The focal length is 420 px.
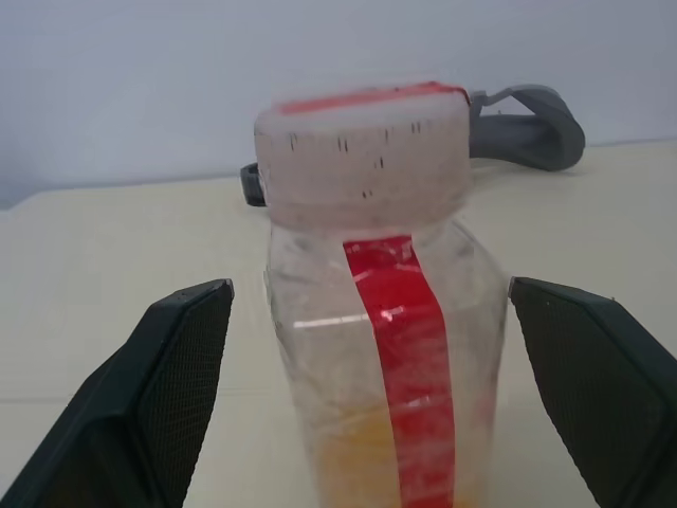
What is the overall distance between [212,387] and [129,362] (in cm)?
2.6

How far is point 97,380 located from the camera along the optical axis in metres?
0.06

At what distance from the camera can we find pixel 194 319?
77 millimetres

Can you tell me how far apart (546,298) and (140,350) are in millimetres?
77

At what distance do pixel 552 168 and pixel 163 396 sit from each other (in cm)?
48.7

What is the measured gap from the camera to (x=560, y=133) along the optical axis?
16.86 inches

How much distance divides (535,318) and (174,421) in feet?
0.24

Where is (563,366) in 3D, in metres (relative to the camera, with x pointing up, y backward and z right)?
(-0.021, -0.080, 0.042)

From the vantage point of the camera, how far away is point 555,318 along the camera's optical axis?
3.26 inches

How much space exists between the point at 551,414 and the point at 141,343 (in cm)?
7.8

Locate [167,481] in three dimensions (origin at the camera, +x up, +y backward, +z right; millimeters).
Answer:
(-35, -65, -27)

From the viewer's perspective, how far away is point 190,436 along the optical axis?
0.07 meters

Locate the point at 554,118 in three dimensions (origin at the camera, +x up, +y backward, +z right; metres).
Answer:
(0.140, -0.421, 0.215)

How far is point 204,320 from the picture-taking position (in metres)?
0.08

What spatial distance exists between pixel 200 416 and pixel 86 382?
23mm

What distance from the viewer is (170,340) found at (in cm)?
6.8

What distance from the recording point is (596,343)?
71 millimetres

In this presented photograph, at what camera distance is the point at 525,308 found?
9.3cm
